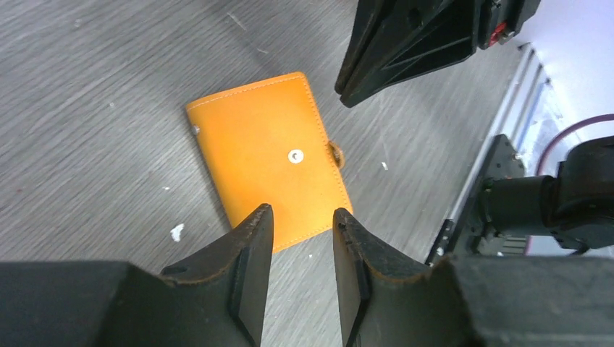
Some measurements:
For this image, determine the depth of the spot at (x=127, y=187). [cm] 17.5 centimetres.
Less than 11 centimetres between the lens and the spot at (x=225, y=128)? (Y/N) N.
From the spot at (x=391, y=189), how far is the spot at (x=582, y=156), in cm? 17.0 centimetres.
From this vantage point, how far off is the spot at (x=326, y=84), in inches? 10.3 inches.
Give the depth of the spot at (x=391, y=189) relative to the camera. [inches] 11.3 inches.
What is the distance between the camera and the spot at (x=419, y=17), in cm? 13.5 centimetres.
